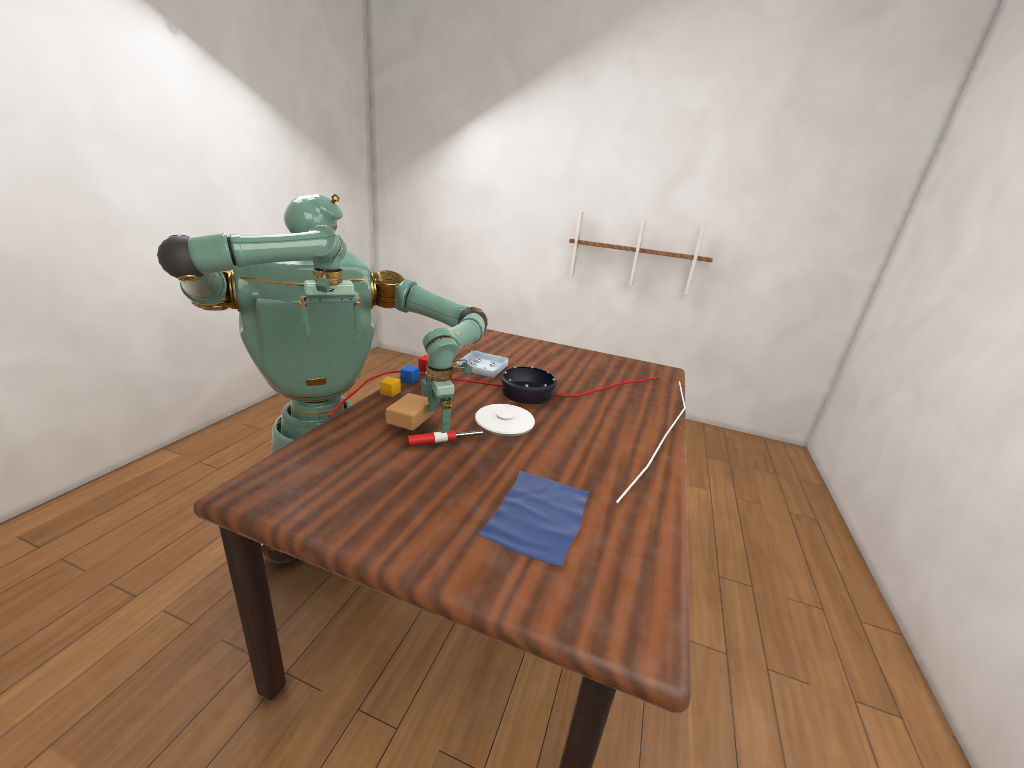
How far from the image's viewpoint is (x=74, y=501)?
1.872 metres

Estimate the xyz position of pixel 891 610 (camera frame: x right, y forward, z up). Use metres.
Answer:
(1.526, 1.757, -0.911)

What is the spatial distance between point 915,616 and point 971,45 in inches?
101.53

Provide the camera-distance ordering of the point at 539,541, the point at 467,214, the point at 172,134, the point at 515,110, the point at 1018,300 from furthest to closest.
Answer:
1. the point at 467,214
2. the point at 515,110
3. the point at 172,134
4. the point at 1018,300
5. the point at 539,541

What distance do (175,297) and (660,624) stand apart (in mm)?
2532

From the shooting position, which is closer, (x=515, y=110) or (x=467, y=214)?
(x=515, y=110)

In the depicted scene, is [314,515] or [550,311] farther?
[550,311]

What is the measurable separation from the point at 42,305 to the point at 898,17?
3987 millimetres

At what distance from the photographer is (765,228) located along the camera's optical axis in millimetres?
2587

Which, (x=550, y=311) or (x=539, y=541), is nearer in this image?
(x=539, y=541)

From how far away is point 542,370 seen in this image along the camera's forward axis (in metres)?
1.612

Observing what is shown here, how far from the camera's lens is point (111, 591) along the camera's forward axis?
59.53 inches

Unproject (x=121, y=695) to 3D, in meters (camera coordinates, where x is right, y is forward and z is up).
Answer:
(-1.098, 1.229, -0.876)

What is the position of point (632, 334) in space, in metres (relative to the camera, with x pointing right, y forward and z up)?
(0.848, 3.075, 0.348)

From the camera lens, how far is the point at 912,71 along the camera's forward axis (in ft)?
7.055

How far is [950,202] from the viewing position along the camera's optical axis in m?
2.004

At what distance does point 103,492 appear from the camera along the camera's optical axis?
1.937 meters

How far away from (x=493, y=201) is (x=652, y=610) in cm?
286.9

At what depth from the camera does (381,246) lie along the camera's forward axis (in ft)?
11.485

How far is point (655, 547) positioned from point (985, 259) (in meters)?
1.909

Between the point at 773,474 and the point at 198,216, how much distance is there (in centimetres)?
343.6

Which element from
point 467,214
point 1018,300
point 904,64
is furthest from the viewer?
point 467,214

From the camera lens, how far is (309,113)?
2.665 metres
